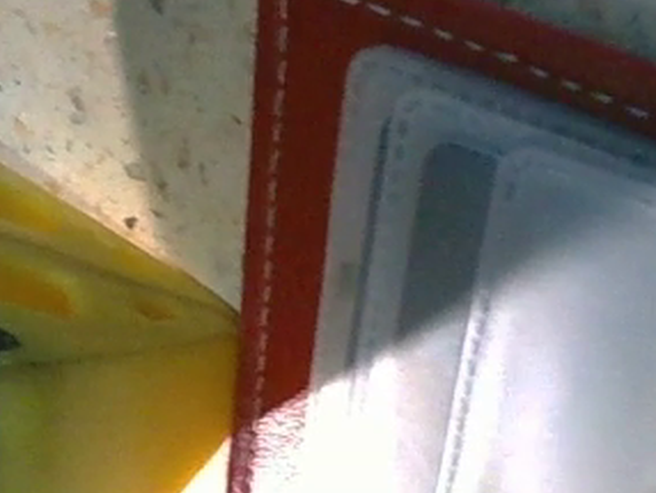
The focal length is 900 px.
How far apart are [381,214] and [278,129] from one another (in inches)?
0.53

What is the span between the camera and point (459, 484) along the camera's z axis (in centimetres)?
8.4

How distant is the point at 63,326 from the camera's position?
0.08 m

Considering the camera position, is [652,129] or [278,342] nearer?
[652,129]

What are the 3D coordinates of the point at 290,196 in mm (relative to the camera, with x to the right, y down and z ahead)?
(-3, -5, 88)

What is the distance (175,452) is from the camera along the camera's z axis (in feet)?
0.31

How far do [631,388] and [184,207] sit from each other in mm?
58

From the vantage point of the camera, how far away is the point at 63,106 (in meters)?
0.12

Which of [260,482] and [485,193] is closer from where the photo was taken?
[485,193]

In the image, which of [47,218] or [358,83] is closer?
[358,83]

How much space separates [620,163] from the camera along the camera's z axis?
6.5 cm

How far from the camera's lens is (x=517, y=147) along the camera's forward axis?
70 mm

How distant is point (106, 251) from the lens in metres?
0.10

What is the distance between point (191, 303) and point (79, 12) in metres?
0.04

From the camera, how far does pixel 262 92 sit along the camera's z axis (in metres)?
0.09

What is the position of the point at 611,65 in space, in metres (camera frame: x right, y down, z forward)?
(0.021, -0.013, 0.067)

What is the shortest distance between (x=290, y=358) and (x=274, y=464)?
0.051 feet

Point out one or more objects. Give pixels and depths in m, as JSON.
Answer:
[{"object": "darker grey strip", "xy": [450, 225], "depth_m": 0.076}]
